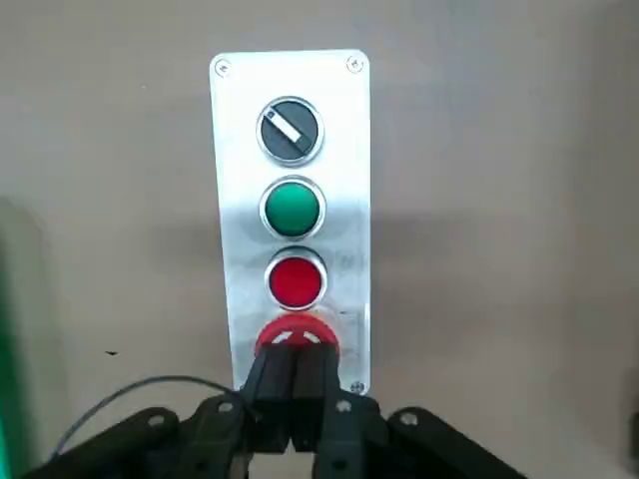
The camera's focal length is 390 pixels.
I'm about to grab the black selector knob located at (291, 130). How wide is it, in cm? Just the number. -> 2.6
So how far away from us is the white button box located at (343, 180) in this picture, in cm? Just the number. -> 17.7
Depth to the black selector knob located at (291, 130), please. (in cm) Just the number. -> 16.4
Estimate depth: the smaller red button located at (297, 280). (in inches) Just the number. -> 6.9
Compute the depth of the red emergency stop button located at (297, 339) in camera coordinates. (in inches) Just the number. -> 6.5
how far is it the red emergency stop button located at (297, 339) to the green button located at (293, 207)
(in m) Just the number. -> 0.058
